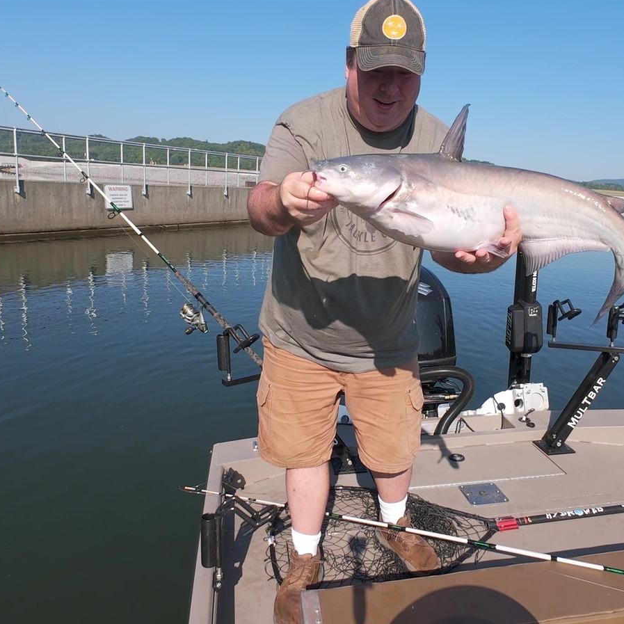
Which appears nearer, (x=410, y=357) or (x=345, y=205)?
(x=345, y=205)

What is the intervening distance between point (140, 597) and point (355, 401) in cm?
305

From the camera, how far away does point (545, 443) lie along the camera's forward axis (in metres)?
4.66

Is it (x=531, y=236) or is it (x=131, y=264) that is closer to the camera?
(x=531, y=236)

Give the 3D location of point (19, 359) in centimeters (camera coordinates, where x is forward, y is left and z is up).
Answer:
(956, 507, -82)

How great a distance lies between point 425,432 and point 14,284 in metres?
13.1

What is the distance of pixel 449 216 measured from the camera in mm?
2584

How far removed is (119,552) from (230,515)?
2113 millimetres

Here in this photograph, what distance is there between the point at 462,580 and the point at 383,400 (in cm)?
102

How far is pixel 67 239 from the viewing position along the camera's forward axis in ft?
71.7

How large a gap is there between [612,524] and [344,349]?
2.41 metres

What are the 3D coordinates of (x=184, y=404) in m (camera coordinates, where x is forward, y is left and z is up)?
(8.40, 1.97, -1.43)

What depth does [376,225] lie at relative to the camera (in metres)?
2.46

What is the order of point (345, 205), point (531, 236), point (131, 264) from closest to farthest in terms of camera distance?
1. point (345, 205)
2. point (531, 236)
3. point (131, 264)

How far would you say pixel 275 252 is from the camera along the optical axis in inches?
121

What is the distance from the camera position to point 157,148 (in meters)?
25.1

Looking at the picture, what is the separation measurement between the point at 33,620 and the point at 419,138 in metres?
4.71

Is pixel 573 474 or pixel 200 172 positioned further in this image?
pixel 200 172

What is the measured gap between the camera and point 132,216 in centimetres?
2478

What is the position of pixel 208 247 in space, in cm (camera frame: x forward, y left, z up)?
(2339, 449, 283)

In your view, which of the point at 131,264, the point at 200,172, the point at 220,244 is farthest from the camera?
the point at 200,172

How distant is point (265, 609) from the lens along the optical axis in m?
3.02

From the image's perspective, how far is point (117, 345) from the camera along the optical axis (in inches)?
413
